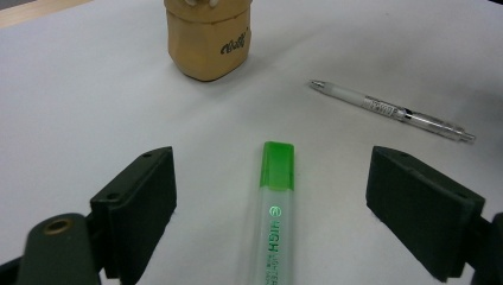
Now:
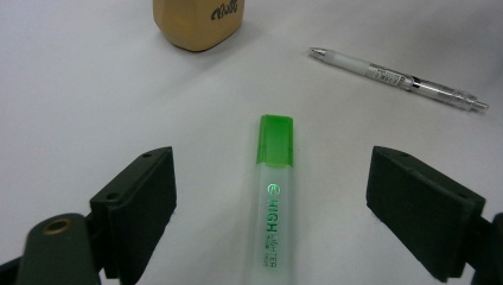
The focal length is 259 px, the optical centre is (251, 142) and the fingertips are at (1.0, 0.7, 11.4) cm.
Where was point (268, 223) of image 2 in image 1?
[270, 243]
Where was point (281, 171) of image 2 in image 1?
[283, 194]
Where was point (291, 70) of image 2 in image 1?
[292, 100]
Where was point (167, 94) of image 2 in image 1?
[178, 120]
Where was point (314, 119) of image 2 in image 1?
[314, 146]
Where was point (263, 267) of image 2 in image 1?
[265, 284]
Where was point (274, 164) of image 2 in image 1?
[276, 188]
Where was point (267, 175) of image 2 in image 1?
[269, 197]
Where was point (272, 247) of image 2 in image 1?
[273, 266]
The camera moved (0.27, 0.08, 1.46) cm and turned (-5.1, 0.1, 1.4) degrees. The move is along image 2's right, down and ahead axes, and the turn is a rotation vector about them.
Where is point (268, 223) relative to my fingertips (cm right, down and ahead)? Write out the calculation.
In image 1: (270, 243)
Lens distortion: small
Corrected for the turn = (270, 243) rotated by (5.1, -0.1, -1.4) degrees = (271, 217)
Disparity in y = 217 - 223 = -6 px, too small to triangulate
Depth ≈ 14.5 cm
Right of the camera = (x - centre x) · depth / focal length = (268 - 251) · 14.5 / 259 = 1.0 cm
Down from the camera = (y - centre y) · depth / focal length = (223 - 142) · 14.5 / 259 = 4.5 cm
From the fingertips = (right, down, depth) - fingertips = (1.0, 4.5, 14.5) - (1.0, 0.7, 11.4) = (0.0, 3.8, 3.1) cm
Would the fingertips close on that exact spot? no
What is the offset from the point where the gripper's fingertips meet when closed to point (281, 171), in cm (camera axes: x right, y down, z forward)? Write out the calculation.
In image 1: (283, 194)
Lens distortion: small
Corrected for the turn = (283, 194) rotated by (5.1, -0.1, -1.4) degrees = (283, 170)
Disparity in x = 283 - 281 = 2 px, too small to triangulate
Depth ≈ 16.2 cm
Right of the camera = (x - centre x) · depth / focal length = (281 - 251) · 16.2 / 259 = 1.9 cm
Down from the camera = (y - centre y) · depth / focal length = (171 - 142) · 16.2 / 259 = 1.8 cm
From the fingertips = (right, down, depth) - fingertips = (1.9, 1.8, 16.2) - (1.0, 0.7, 11.4) = (0.9, 1.1, 4.8) cm
Would the fingertips close on that exact spot? no
